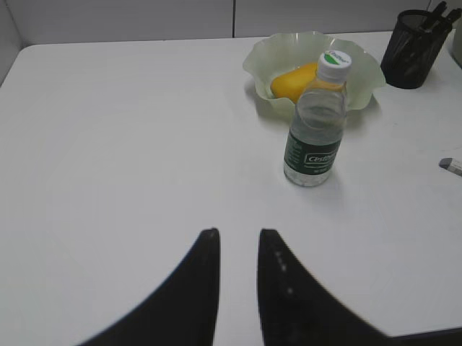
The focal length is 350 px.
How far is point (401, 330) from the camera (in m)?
0.337
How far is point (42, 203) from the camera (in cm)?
42.1
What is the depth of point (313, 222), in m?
0.415
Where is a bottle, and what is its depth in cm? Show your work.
Pixel: (316, 126)
Opposite edges: (295, 112), (343, 124)
Size in the image = √((343 - 295)² + (124 - 112)²) = 49 px
True size ≈ 5.3 cm
Distance = focal length × true size / size in the image = 350 × 5.3 / 49 = 37.9 cm
